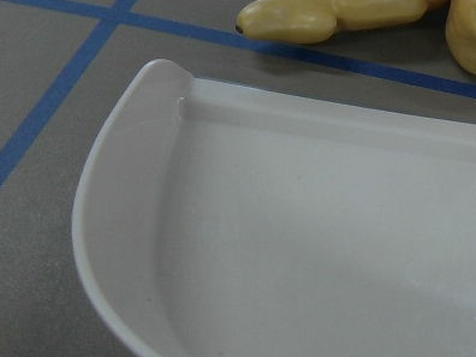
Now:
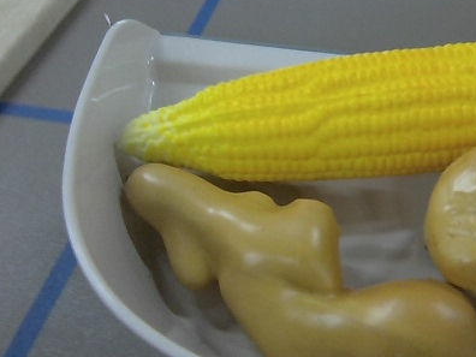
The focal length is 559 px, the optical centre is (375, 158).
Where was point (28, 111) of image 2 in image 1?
out of view
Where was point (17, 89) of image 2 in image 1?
out of view
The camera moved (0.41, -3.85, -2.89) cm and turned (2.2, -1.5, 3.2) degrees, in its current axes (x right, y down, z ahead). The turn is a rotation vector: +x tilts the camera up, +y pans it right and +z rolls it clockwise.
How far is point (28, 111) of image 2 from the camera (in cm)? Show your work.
Same point in image 1: out of view, so can't triangulate
Depth by eye ~ 33.9 cm
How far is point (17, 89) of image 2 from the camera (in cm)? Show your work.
Same point in image 1: out of view, so can't triangulate
Depth by eye ~ 35.0 cm
